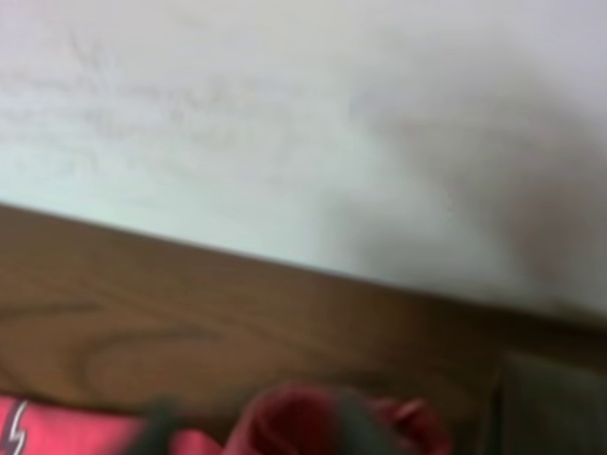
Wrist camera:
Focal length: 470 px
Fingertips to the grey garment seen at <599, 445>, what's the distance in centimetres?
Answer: 14.9 centimeters
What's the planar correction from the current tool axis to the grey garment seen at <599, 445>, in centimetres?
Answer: 12.5 centimeters right, 6.0 centimeters down
